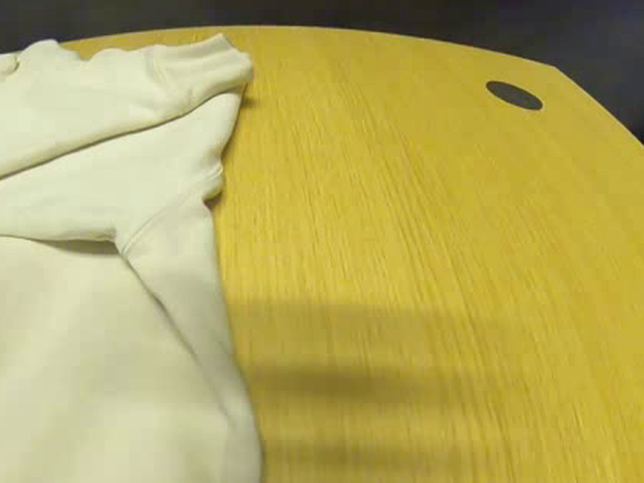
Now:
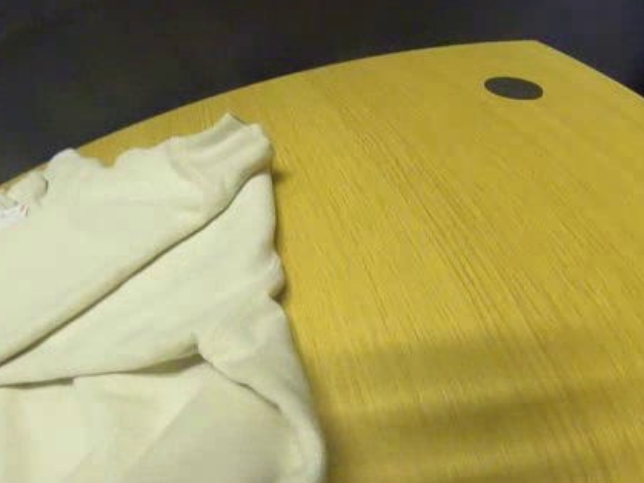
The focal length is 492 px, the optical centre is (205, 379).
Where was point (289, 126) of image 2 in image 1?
[276, 63]
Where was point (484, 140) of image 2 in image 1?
[467, 127]
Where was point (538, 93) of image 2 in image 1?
[537, 106]
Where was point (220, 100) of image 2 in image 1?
[218, 29]
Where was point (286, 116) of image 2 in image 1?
[277, 54]
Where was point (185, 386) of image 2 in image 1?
[86, 267]
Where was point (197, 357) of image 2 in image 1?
[110, 246]
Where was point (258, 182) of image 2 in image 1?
[226, 99]
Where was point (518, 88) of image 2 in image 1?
[519, 97]
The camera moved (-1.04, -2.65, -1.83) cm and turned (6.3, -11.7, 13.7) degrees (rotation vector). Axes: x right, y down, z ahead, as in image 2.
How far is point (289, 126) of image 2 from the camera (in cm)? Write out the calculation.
Same point in image 1: (276, 63)
Lens distortion: too large to triangulate
Estimated depth ≈ 37.3 cm
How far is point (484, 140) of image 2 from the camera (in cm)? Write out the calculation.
Same point in image 1: (467, 127)
Lens distortion: too large to triangulate
Estimated depth ≈ 28.4 cm
